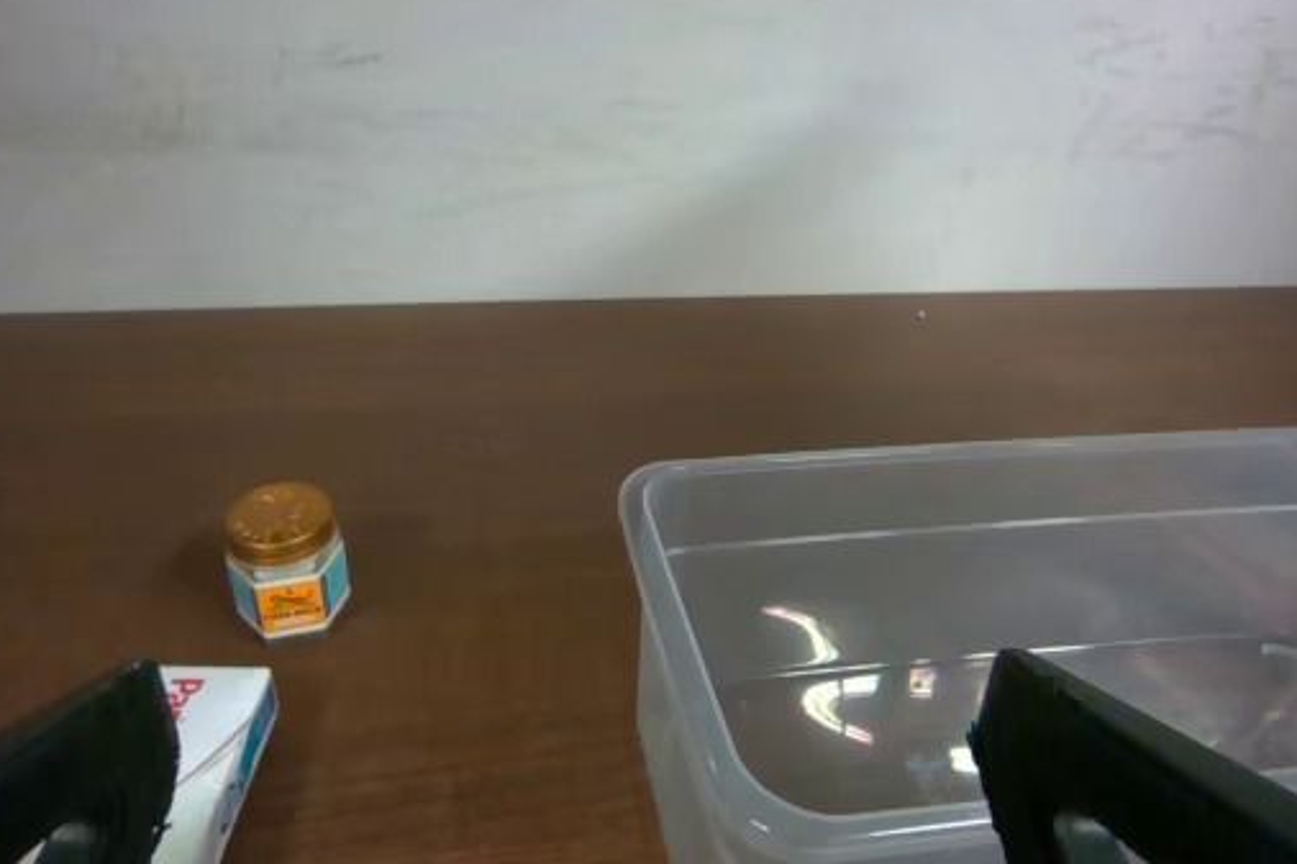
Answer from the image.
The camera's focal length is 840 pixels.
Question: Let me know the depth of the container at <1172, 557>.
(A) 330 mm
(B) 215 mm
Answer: A

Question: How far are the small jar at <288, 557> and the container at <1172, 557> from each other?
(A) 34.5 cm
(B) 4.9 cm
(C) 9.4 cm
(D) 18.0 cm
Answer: A

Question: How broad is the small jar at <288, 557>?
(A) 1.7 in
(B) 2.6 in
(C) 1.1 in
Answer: A

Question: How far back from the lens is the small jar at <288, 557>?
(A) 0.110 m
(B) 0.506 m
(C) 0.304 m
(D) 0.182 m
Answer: C

